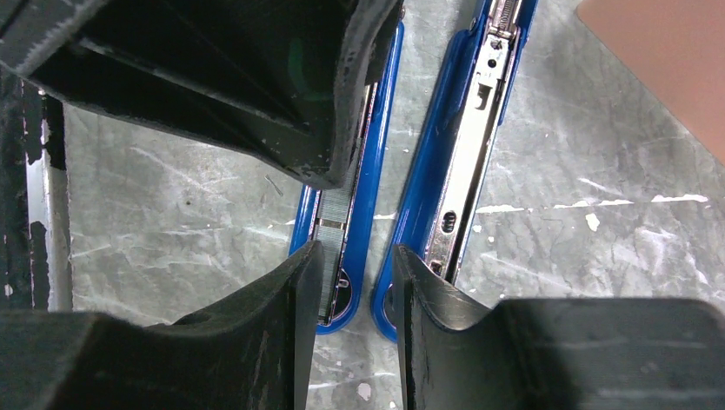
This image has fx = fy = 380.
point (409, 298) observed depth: 0.09 m
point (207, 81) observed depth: 0.07 m
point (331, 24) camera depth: 0.06 m
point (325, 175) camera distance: 0.11 m
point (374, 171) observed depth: 0.18 m
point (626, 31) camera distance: 0.17 m
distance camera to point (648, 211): 0.19 m
